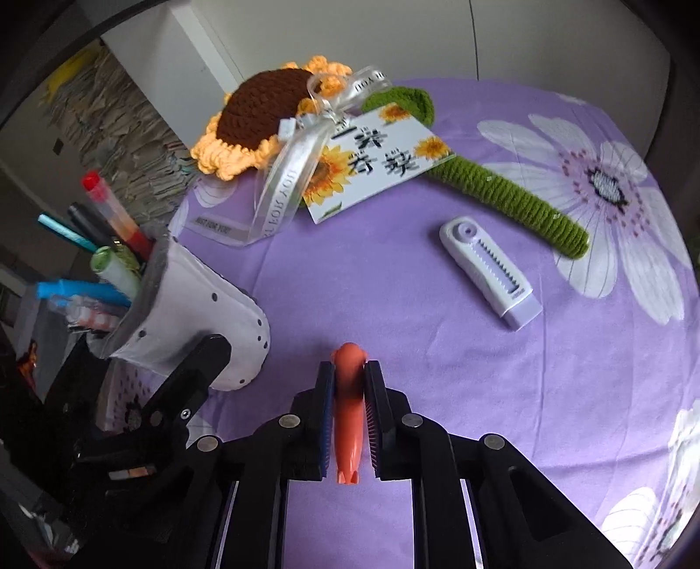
<question>Which of the smooth orange pen @ <347, 419> and the green knitted stem @ <508, 193> is at the greater distance from the camera? Reply in plain English.</question>
<answer>As for the smooth orange pen @ <347, 419> and the green knitted stem @ <508, 193>, the farther away is the green knitted stem.</answer>
<question>Give me the depth of the crocheted sunflower @ <259, 118>. Reply in plain English.</question>
<answer>The depth of the crocheted sunflower @ <259, 118> is 20.9 centimetres.</answer>
<question>What depth would a depth sensor at the camera report for the purple flowered tablecloth @ <393, 279>? Reply in plain English.</question>
<answer>The camera is separated from the purple flowered tablecloth @ <393, 279> by 16.3 centimetres.</answer>
<question>I need to know: is the white plastic cutter @ <490, 271> over 20 centimetres from the camera?</question>
<answer>No</answer>
<question>Which one is closer to the lens, the point at <344, 434> or the printed card @ <372, 152>, in this image? Reply in plain English.</question>
<answer>Of the point at <344, 434> and the printed card @ <372, 152>, the lower depth value goes to the point at <344, 434>.</answer>
<question>Pick the nearer of the point at <190, 114> and the point at <299, 194>. Reply in plain English.</question>
<answer>The point at <190, 114> and the point at <299, 194> differ in depth, and the closer of them is the point at <299, 194>.</answer>
